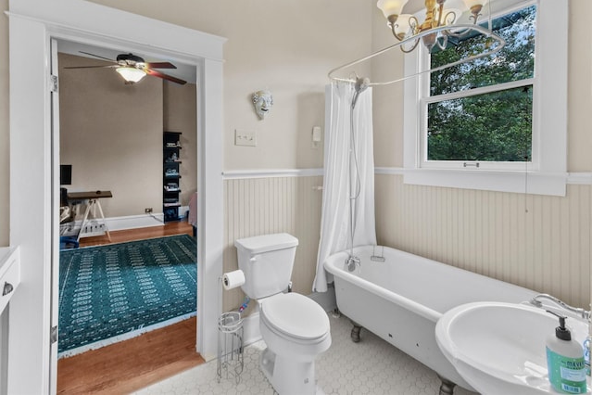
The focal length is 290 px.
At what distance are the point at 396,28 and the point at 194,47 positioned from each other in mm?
1198

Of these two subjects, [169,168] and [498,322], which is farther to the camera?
[169,168]

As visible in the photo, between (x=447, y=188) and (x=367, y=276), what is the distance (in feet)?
3.07

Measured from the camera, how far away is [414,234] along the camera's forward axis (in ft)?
8.01

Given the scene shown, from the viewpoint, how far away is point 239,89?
196 cm

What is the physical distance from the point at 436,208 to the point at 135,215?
532 centimetres

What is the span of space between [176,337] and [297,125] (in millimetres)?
1811

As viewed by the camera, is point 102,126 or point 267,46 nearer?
point 267,46

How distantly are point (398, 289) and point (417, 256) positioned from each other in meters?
0.30

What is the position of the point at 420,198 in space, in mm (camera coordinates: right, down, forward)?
(1006, 11, 2383)

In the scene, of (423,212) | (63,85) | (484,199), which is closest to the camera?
(484,199)

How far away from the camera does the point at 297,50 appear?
7.36ft

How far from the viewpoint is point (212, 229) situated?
6.26 feet

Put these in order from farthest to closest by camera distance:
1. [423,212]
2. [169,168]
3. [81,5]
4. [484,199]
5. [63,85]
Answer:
[169,168], [63,85], [423,212], [484,199], [81,5]

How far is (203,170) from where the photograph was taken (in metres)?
1.87

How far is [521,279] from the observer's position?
1834mm

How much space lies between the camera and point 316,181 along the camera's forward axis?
244cm

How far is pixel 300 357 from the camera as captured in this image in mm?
1445

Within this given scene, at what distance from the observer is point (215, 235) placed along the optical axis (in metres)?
1.92

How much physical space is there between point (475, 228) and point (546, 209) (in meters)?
0.42

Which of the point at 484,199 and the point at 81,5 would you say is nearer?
the point at 81,5

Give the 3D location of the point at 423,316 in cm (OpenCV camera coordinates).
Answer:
(65, 61, 150)

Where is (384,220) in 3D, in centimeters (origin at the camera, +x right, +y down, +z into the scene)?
(80, 21, 269)
